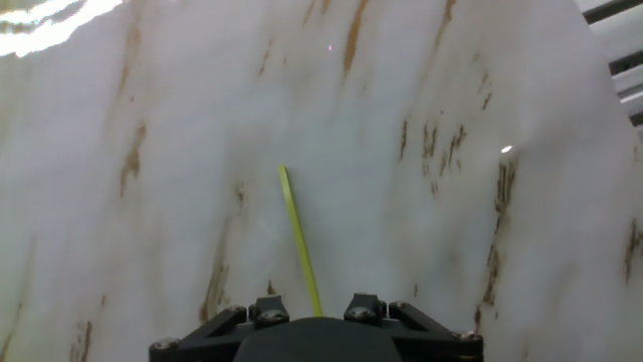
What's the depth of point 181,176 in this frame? 32.9 cm.
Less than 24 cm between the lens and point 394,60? Nope.
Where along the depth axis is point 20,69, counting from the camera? 33.5 cm.
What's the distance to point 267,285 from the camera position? 32.4 cm.
